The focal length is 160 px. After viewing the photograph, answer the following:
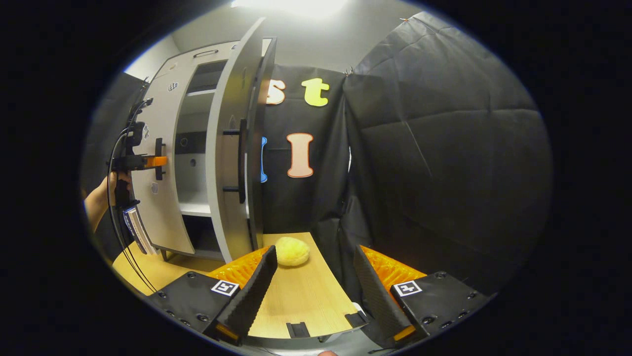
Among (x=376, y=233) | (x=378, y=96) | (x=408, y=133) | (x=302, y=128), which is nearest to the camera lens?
(x=408, y=133)

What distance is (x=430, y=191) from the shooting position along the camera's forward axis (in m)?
0.387

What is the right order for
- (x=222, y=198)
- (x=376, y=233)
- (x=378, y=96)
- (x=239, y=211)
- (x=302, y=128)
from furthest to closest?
(x=302, y=128)
(x=376, y=233)
(x=378, y=96)
(x=239, y=211)
(x=222, y=198)

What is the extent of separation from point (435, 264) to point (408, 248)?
159mm

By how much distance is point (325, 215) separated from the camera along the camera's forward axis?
1203 millimetres

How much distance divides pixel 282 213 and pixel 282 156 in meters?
0.456

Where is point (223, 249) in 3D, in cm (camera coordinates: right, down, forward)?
(-15.2, 12.6, 20.5)

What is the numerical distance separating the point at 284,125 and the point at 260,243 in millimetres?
819

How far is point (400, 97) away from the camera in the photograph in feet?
1.448

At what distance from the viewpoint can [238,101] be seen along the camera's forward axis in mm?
248

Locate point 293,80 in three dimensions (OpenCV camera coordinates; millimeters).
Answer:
(-174, -836, 920)

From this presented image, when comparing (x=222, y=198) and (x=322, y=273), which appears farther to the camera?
(x=322, y=273)

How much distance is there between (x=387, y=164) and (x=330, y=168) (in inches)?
22.23

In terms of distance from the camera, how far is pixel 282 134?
988mm

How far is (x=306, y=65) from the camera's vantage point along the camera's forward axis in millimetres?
914

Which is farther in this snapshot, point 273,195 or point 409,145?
point 273,195

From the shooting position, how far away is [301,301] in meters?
0.418

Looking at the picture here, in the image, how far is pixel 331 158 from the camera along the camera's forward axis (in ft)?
3.684

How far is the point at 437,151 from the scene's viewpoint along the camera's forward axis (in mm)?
336

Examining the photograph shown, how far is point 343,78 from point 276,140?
0.795 metres

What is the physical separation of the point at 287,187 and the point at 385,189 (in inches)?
25.87

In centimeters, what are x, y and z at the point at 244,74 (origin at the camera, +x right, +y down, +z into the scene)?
(-15.3, -25.7, 23.5)

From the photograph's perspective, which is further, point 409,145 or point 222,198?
point 409,145
